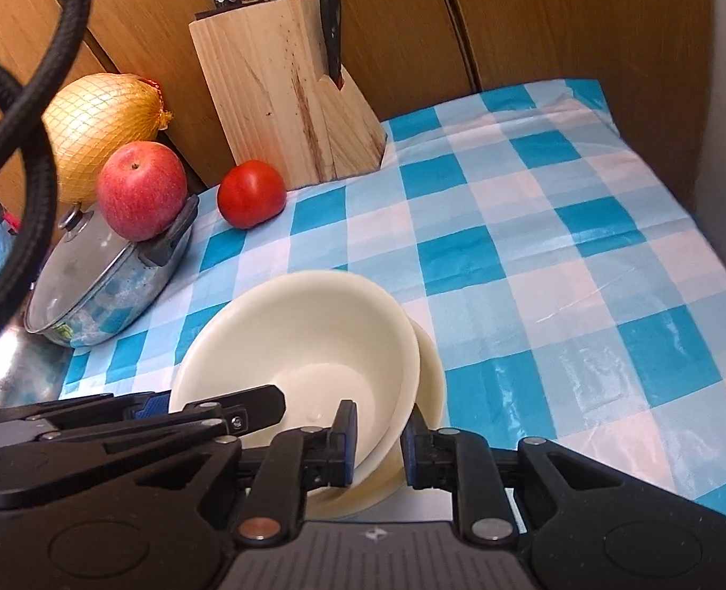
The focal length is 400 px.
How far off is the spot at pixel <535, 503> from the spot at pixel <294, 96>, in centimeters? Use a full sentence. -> A string stretched from the spot at pixel <294, 96> to the spot at pixel <535, 503> would measure 35.4 centimeters.
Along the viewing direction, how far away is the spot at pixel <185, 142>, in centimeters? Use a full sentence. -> Along the camera's viewing axis, the spot at pixel <185, 142> is 43.7 centimeters out.
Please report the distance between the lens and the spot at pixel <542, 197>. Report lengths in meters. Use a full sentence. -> From the lens, the spot at pixel <542, 197> is about 0.282 meters away.
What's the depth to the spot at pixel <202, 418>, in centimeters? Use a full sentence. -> From the lens, the spot at pixel <202, 418> is about 11.5 centimeters away.
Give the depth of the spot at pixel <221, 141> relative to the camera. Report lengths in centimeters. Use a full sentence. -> Along the camera's viewing axis, the spot at pixel <221, 141> is 44.2 centimeters out.
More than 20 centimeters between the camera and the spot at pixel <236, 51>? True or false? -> True
